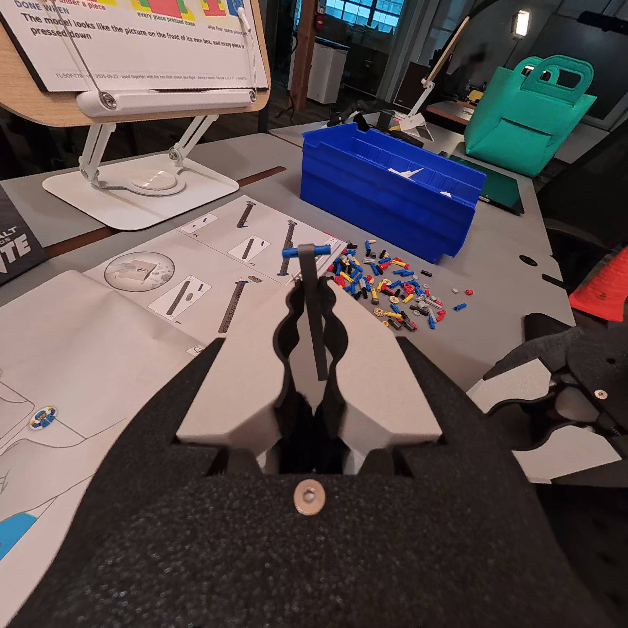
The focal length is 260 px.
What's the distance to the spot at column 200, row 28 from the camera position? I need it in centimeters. about 29.4 cm
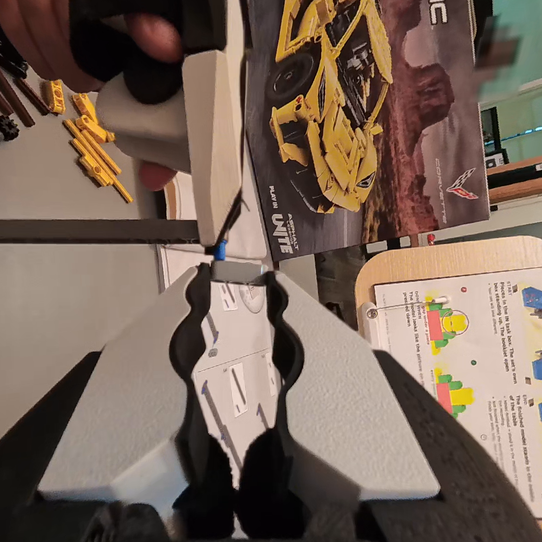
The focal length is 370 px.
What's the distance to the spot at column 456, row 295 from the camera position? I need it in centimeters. about 46.2 cm
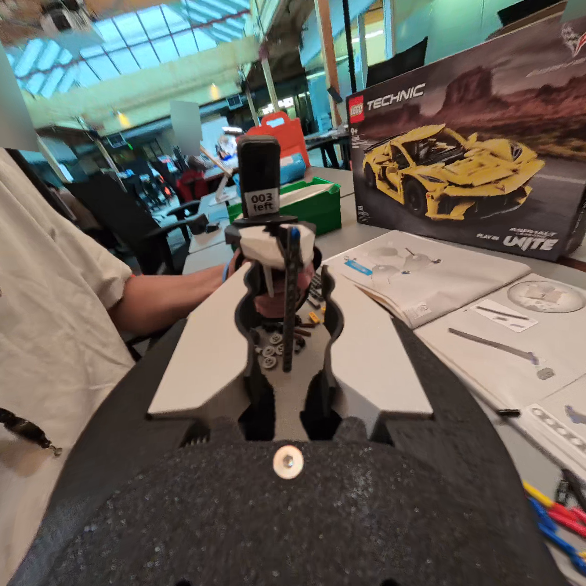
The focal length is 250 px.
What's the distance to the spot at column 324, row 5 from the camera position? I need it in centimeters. about 391.8 cm
